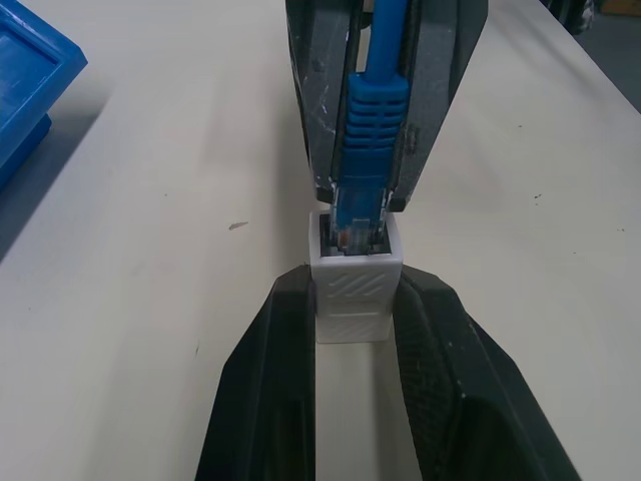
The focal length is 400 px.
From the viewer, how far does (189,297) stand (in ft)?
0.412

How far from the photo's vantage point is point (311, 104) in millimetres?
68

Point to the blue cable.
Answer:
(374, 111)

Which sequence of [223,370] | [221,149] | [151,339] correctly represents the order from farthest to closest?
[221,149] > [151,339] > [223,370]

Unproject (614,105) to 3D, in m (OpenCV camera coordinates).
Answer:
(0.138, -0.065, 0.184)

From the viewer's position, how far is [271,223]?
0.474 feet

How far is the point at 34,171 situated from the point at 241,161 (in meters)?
0.093

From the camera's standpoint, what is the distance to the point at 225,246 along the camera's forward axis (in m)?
0.139

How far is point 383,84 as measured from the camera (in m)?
0.066

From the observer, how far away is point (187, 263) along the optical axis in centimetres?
13.5

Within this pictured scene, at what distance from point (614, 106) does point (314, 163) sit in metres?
0.184

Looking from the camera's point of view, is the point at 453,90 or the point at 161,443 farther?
the point at 161,443

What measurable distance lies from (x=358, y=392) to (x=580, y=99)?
0.596ft

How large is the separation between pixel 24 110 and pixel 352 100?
13.5cm

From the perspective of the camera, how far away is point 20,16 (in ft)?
0.462

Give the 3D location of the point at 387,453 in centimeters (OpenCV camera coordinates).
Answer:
(1.5, 4.8, 9.0)

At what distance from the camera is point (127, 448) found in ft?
0.323

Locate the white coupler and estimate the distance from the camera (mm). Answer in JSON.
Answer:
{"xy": [353, 285], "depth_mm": 88}

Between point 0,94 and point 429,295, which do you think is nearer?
point 429,295
